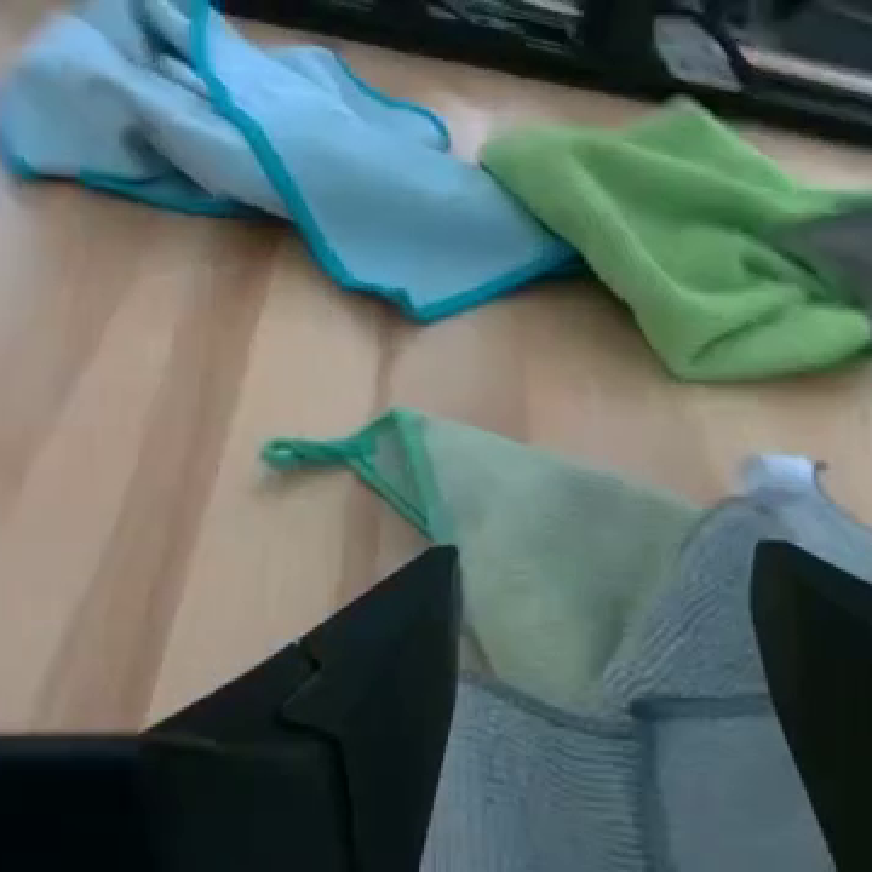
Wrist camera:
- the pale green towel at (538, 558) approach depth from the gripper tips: 8.6 centimetres
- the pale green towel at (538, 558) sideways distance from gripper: left: 0.8 centimetres
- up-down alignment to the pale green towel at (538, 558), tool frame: down: 4.5 centimetres
